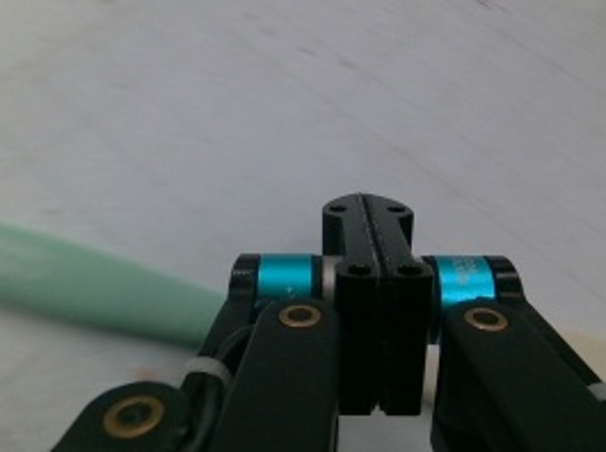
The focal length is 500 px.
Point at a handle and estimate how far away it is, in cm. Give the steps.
Location: (35, 272)
Edge pixels: (30, 308), (51, 238)
Apparent span = √((51 − 30)² + (308 − 238)²) = 73 px
True span ≈ 1.8 cm
Depth = focal length × true span / apparent span = 500 × 1.8 / 73 = 12.3 cm
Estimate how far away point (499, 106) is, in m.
0.17
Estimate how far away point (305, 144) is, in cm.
15.1
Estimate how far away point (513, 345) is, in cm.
6.3
